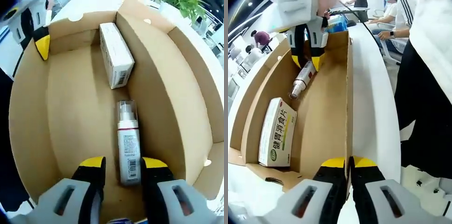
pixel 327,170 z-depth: 78 mm
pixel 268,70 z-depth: 269 mm
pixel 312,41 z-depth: 150 mm
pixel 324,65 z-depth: 257 mm
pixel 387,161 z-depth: 132 mm
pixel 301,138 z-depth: 181 mm
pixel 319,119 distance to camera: 189 mm
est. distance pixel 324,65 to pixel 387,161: 274 mm
